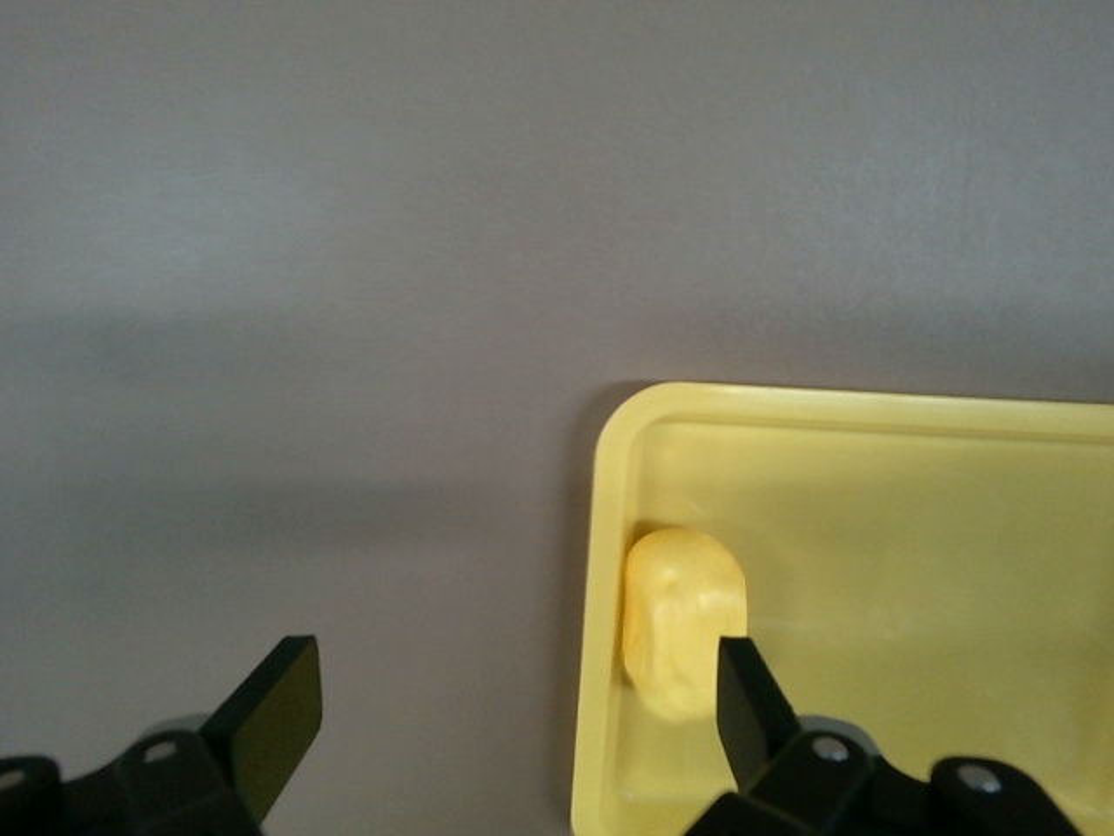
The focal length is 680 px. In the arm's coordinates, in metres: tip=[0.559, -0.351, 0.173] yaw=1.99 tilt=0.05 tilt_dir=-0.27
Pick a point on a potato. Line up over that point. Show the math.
Potato: at (683, 617)
Spot straight below the gripper: (552, 504)
Error right in the picture: about 0.059 m
Error up in the picture: about -0.042 m
Picture right, in the arm's axes = (cos(yaw), sin(yaw)) = (cos(1.99), sin(1.99)) = (-0.407, 0.913)
Picture up, in the arm's axes = (-sin(yaw), cos(yaw)) = (-0.913, -0.407)
Move = error right * picture right + error up * picture up = 0.059 * (-0.407, 0.913) + (-0.042) * (-0.913, -0.407) = (0.014, 0.071) m
Goal = tip + move = (0.559, -0.351) + (0.014, 0.071) = (0.573, -0.280) m
Length of the move = sqrt(0.014^2 + 0.071^2) = 0.072 m
Lined up before moving (within 0.02 m)? 0.072 >= 0.02, so no
